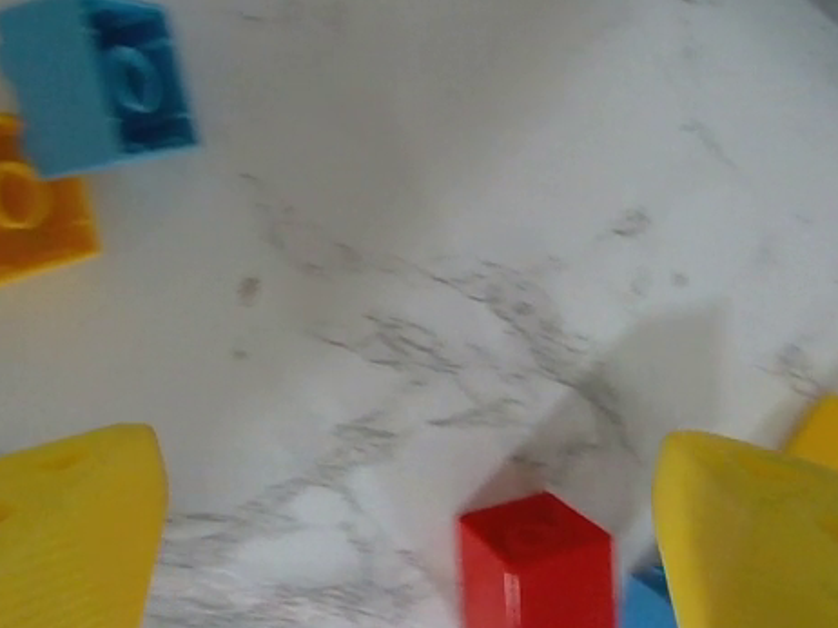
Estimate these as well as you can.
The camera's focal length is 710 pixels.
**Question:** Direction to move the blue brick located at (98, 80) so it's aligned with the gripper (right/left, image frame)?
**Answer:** right

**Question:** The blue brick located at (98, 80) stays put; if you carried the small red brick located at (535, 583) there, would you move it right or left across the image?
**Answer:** left

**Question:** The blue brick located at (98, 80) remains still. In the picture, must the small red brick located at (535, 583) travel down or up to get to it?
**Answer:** up

